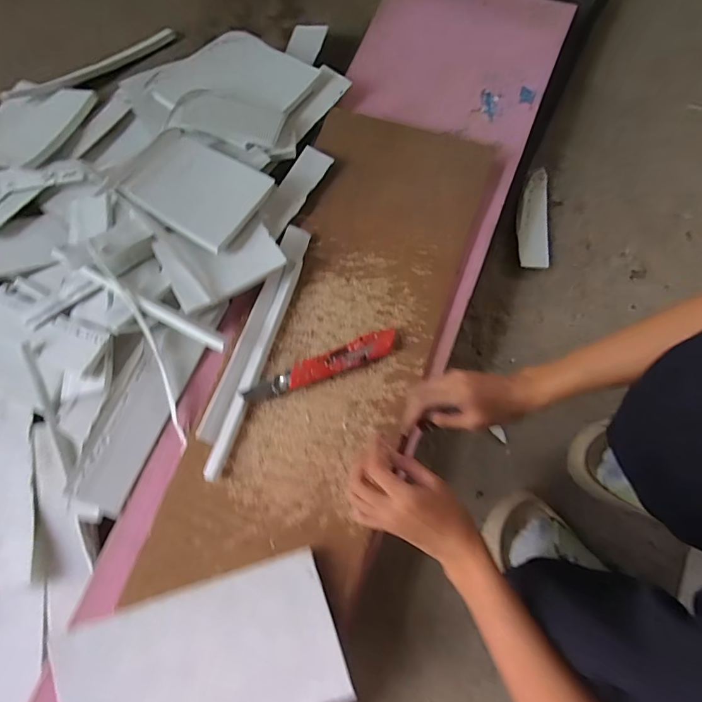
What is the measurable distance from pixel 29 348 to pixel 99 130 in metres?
0.342

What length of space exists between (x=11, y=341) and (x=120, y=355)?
170mm

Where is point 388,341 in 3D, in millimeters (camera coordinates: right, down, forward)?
(41, -9, 498)

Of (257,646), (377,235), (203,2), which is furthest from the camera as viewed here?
(203,2)

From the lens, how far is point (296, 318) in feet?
1.672

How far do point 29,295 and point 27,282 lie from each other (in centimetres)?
2.7

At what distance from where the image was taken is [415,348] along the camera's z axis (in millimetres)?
506

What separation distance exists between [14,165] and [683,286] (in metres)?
0.935

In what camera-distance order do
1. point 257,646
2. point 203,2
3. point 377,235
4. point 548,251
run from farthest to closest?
1. point 203,2
2. point 548,251
3. point 377,235
4. point 257,646

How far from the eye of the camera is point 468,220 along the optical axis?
0.577 meters

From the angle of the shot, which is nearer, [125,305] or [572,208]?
[125,305]

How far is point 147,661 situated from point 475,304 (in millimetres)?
556

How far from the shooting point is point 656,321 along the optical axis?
1.246ft

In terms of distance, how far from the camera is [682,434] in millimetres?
459

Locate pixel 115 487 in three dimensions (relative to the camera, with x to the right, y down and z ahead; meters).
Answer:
(-0.265, 0.154, 0.449)

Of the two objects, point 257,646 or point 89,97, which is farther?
point 89,97

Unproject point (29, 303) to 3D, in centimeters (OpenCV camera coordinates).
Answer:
(-42.2, -6.2, 52.5)

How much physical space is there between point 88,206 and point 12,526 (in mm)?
406

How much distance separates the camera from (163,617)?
0.397 meters

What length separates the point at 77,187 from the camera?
21.88 inches

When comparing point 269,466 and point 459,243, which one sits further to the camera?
point 459,243

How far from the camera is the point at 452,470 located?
53.2 cm

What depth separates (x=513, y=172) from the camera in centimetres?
59.4
